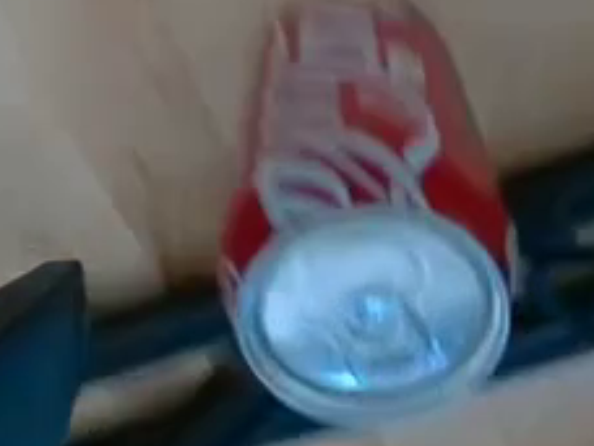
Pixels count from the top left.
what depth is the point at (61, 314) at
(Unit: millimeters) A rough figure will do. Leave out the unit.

91

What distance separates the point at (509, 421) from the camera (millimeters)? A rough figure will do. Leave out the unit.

352

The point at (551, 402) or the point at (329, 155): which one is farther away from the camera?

point at (551, 402)

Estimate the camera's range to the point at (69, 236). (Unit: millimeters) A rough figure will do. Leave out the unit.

310

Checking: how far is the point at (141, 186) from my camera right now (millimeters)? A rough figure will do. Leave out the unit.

299

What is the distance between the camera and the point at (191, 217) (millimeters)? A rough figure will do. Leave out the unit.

305

